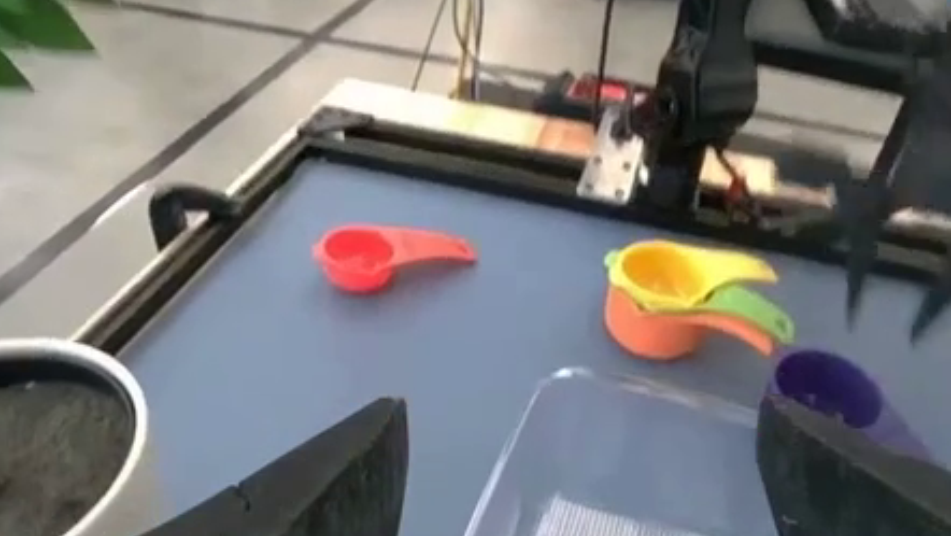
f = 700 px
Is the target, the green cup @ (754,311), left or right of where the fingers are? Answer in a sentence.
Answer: For the green cup @ (754,311), it's right.
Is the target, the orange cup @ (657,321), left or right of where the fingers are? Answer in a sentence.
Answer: For the orange cup @ (657,321), it's right.
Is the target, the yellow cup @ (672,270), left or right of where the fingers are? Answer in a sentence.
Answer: For the yellow cup @ (672,270), it's right.
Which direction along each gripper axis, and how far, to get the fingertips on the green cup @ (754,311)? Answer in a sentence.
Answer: You'd move 152 mm right, 116 mm down and 367 mm forward.
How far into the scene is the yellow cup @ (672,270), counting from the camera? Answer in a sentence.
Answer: I'd say 516 mm.
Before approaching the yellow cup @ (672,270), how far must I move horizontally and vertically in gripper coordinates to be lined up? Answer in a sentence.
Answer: Go 99 mm right and 95 mm down.
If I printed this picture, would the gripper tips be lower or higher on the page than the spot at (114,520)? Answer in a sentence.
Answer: In the picture, the gripper tips appear higher than the spot at (114,520).
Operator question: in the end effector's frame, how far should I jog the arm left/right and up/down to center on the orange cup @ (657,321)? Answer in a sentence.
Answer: It's 84 mm right and 125 mm down.
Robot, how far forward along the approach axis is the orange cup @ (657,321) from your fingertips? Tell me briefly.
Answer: Approx. 368 mm.
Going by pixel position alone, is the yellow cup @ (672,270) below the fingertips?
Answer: No.
